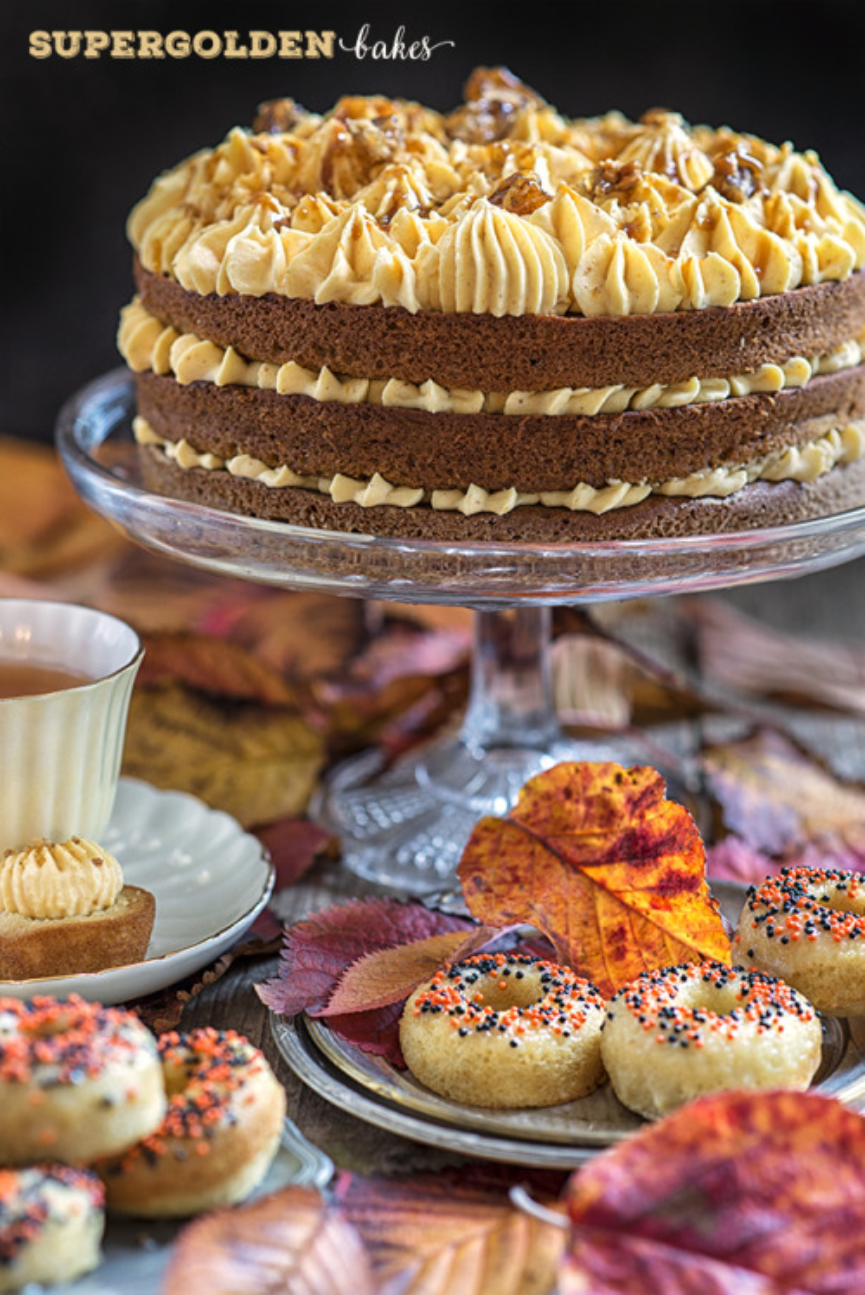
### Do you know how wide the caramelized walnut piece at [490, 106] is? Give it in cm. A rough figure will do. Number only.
2

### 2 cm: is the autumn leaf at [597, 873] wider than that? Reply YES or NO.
YES.

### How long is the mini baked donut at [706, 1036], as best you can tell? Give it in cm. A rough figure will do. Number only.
5

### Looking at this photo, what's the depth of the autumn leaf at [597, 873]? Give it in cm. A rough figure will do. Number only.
59

